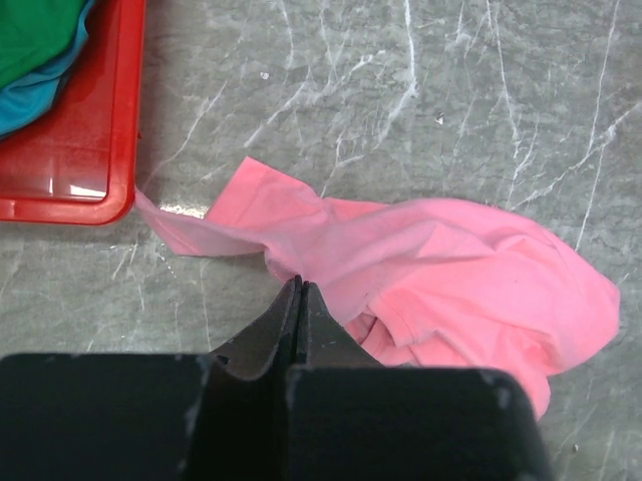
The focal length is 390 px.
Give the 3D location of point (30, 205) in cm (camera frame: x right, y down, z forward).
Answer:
(-16.5, -2.1, 22.2)

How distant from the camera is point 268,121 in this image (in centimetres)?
34.3

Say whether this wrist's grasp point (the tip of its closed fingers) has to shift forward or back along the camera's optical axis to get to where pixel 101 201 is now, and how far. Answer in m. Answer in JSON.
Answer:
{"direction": "forward", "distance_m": 0.084}

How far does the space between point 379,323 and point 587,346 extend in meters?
0.214

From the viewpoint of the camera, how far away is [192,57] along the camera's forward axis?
32.7 centimetres

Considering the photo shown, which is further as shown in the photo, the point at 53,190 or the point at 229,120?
the point at 229,120

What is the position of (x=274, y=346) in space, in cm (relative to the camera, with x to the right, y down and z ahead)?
(-1.0, 2.2, 8.5)

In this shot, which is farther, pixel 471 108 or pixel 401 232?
pixel 471 108

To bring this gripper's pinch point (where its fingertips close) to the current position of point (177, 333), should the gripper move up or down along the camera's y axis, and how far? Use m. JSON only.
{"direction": "down", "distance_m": 0.055}

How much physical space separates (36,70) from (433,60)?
0.341m

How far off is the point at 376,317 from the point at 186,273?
16.1 cm

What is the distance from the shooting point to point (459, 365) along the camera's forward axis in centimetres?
34.6

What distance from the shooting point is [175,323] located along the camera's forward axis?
12.38 inches

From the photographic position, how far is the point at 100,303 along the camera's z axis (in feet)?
0.984

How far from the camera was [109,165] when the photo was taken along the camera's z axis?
0.235 meters

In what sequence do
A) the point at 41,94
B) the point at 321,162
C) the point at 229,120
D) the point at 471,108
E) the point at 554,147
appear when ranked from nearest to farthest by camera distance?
the point at 41,94, the point at 229,120, the point at 321,162, the point at 471,108, the point at 554,147

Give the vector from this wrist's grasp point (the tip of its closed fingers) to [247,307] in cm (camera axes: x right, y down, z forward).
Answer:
(-5.5, 3.6, 18.2)

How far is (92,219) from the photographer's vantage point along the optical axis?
23.2cm

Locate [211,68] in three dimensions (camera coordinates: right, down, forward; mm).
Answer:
(-92, -148, 331)

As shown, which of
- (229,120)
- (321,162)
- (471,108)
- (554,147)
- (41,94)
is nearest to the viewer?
(41,94)

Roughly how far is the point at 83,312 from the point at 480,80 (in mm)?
429

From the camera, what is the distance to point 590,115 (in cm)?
45.1

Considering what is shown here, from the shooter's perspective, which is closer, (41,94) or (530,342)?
(41,94)

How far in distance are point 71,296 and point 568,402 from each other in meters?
0.496

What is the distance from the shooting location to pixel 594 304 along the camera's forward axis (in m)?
0.378

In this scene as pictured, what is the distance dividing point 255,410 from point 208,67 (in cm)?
33.9

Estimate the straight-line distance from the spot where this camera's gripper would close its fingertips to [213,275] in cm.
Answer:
19.3
